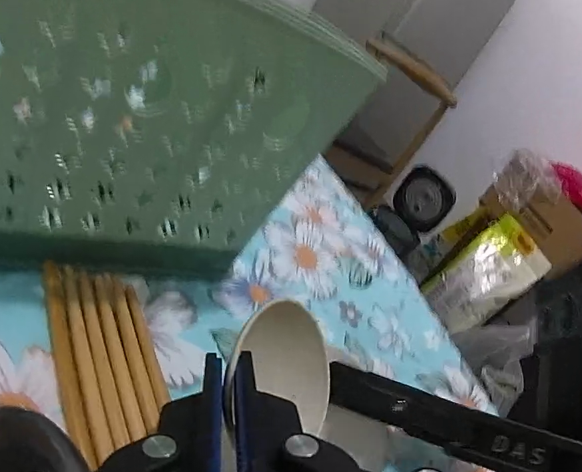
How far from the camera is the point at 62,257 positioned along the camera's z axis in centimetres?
14.8

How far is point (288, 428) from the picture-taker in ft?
0.29

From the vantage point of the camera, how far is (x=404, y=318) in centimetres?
28.9

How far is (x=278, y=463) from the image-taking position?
0.245ft

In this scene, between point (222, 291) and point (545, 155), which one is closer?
point (222, 291)

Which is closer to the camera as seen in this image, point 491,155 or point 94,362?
point 94,362

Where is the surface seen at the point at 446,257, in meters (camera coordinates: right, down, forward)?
(0.672, 0.082, 1.674)

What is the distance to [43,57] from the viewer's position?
0.09 m

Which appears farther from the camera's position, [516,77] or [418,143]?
[516,77]

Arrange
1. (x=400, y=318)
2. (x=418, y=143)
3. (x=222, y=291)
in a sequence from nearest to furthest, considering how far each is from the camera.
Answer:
(x=222, y=291), (x=400, y=318), (x=418, y=143)

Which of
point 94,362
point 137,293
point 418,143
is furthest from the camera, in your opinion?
point 418,143

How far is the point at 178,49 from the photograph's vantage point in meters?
0.11

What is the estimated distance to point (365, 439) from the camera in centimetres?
16.9

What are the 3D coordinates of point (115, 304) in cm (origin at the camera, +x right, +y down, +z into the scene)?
(-7.2, 2.8, 15.7)

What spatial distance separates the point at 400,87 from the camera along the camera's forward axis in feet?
5.83

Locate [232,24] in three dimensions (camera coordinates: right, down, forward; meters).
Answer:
(-0.015, -0.063, 0.109)

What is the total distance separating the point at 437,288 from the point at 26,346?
152.0cm

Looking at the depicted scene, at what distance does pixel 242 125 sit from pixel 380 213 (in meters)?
1.47

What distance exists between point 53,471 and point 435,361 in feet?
0.85

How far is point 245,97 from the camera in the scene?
0.431ft

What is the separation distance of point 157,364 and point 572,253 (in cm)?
165.2

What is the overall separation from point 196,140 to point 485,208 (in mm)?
1694

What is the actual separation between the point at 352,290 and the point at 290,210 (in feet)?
0.24
